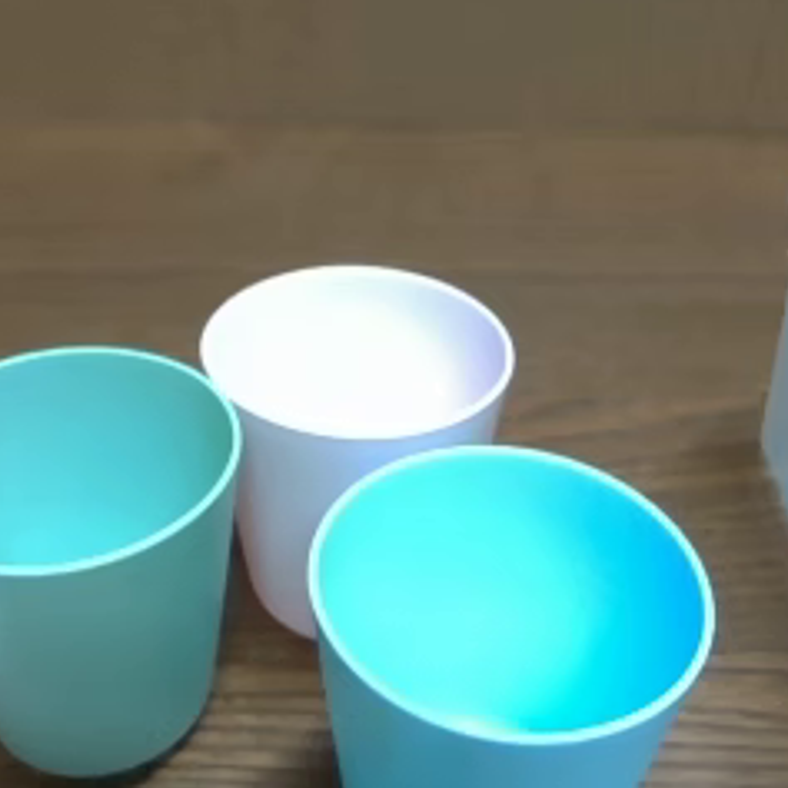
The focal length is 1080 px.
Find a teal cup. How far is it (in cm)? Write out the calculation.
Pixel: (51, 470)
Edge pixels: (3, 360), (188, 728)
Size in the image = sqrt((188 - 3)^2 + (728 - 360)^2) = 412 px
Real size ≈ 10.0 cm
Distance = focal length * real size / size in the image = 1080 * 10.0 / 412 = 26.2 cm
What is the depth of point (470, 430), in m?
0.252
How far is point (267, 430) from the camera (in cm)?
25.1
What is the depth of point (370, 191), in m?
0.529
